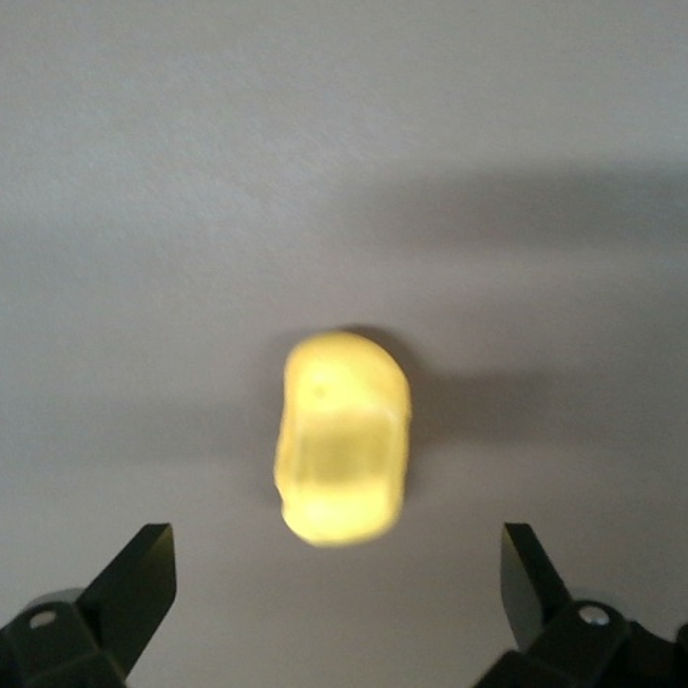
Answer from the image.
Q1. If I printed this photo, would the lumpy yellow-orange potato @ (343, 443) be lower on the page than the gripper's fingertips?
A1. No.

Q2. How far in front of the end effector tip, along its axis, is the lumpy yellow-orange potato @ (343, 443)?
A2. About 2.0 in.

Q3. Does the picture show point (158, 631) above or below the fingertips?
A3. Below.

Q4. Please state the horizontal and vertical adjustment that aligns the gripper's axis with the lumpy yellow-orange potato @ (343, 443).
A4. 0.1 in left, 0.9 in up.

